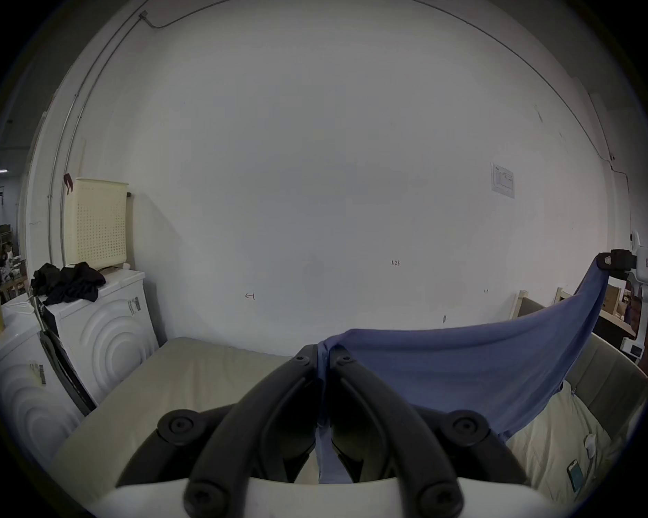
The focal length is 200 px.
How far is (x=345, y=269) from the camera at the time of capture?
32.76 inches

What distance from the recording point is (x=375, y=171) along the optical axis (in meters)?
0.760

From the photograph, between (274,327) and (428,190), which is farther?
(274,327)

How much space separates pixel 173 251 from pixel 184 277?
0.148m

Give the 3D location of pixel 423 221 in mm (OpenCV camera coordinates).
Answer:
(446, -170, 795)

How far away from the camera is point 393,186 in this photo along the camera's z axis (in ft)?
2.529

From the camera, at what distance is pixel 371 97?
694 mm

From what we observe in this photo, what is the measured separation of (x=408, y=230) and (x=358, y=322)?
474 mm

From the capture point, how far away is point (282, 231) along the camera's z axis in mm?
806

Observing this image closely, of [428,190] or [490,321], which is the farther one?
[490,321]

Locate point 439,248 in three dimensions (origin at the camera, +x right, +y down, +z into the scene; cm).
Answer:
(53.9, -5.2, 81.5)

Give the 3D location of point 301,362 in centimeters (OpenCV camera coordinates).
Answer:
(-1.1, 5.1, 8.7)

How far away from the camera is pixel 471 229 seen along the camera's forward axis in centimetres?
79.8

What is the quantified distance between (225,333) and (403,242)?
981 mm

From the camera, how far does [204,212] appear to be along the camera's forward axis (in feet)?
2.593

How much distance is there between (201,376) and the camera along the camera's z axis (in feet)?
1.924

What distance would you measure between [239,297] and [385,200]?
2.605 ft

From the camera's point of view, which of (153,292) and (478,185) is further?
(153,292)

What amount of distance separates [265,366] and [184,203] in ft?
2.821

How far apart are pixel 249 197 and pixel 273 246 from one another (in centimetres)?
24.0

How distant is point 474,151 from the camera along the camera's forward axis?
725 millimetres
